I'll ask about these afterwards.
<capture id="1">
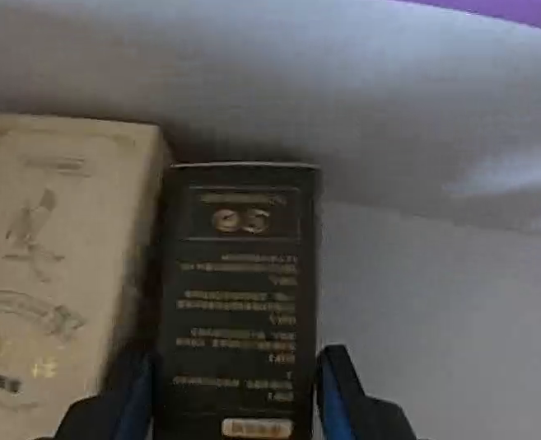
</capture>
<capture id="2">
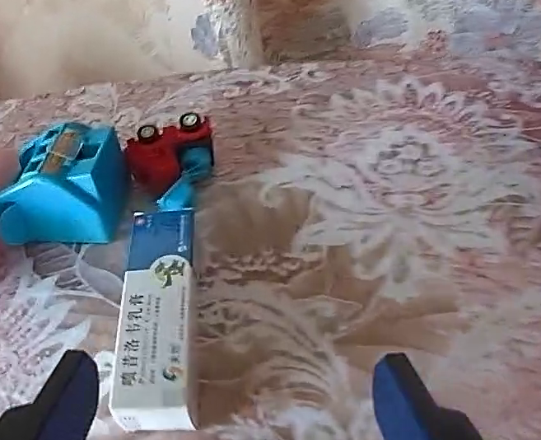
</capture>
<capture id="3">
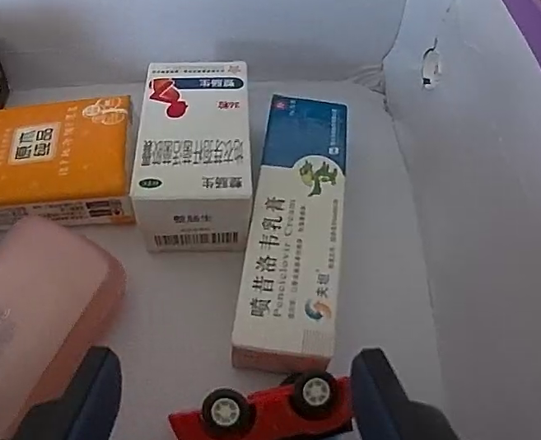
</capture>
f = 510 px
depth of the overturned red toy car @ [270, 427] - 13.3 cm.
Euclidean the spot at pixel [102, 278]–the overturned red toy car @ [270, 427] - 7.0 cm.
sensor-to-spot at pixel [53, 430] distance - 8.0 cm.
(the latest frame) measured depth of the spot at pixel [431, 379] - 17.7 cm.
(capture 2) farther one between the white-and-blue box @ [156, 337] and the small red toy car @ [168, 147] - The small red toy car.
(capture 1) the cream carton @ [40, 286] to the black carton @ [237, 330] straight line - 4.8 cm.
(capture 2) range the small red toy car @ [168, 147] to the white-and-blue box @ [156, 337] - 12.4 cm.
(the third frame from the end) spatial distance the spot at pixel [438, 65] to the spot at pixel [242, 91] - 4.1 cm.
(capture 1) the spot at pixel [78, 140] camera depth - 11.9 cm.
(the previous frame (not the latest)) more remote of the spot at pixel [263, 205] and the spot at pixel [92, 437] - The spot at pixel [263, 205].
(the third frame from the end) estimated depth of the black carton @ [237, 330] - 11.3 cm.
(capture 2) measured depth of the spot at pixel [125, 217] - 29.2 cm.
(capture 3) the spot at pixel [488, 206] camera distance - 15.1 cm.
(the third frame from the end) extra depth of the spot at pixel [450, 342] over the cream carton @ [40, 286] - 3.9 cm.
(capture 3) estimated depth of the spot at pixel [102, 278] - 15.6 cm.
